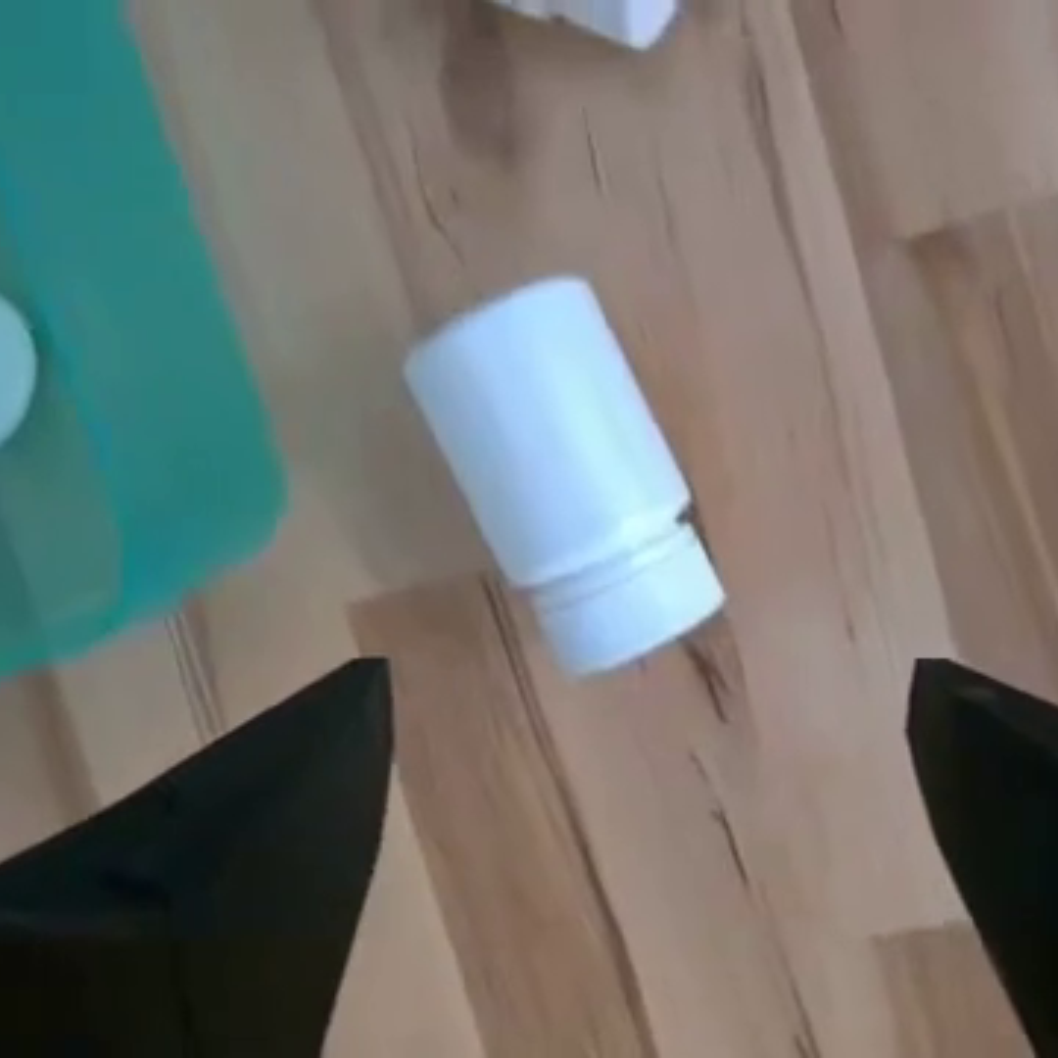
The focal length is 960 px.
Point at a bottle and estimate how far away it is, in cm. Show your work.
Pixel: (521, 383)
Edges: (486, 307), (651, 648)
Apparent size = √((651 − 486)² + (648 − 307)²) = 379 px
Physical size ≈ 6.9 cm
Distance = focal length × physical size / apparent size = 960 × 6.9 / 379 = 17.5 cm
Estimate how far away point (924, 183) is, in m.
0.185
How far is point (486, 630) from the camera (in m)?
0.219
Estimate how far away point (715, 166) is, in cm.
19.3
